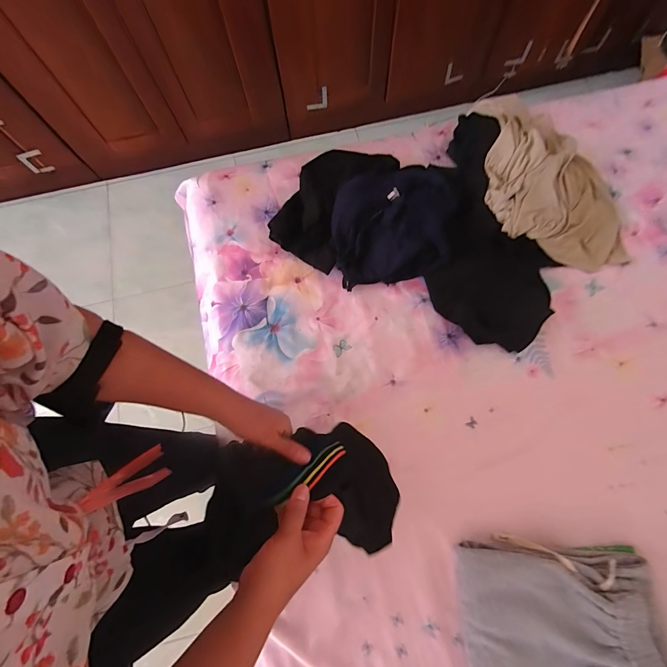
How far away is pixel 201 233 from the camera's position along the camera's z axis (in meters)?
0.805

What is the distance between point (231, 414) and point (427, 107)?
5.833ft

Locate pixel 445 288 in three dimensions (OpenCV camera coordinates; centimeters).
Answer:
(25.4, -10.3, 73.5)

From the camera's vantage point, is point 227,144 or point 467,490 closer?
point 467,490

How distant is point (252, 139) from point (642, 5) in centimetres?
188.2

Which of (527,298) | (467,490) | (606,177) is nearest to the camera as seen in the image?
(467,490)

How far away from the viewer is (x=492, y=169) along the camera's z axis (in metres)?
0.771

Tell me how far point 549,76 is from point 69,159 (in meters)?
2.247

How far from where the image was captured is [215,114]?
1.400 metres

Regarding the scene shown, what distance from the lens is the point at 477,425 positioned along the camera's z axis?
66.6 centimetres

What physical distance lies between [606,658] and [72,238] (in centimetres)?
187.8

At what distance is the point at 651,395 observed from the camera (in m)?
0.673

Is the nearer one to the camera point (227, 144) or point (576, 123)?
point (576, 123)

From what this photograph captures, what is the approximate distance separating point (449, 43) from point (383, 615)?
6.480 ft

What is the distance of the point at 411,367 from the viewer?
0.692 meters

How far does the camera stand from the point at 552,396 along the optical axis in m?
0.686

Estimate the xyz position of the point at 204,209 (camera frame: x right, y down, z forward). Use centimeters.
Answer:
(-32.1, -30.8, 80.4)

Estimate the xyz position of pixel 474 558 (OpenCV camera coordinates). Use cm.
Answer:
(24.8, 39.6, 57.0)

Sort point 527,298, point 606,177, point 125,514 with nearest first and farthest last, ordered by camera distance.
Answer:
point 125,514
point 527,298
point 606,177

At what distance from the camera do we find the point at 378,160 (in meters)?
0.785

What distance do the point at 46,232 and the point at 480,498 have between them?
5.528 feet

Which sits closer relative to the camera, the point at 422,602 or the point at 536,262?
the point at 422,602

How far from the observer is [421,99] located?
1.524 meters
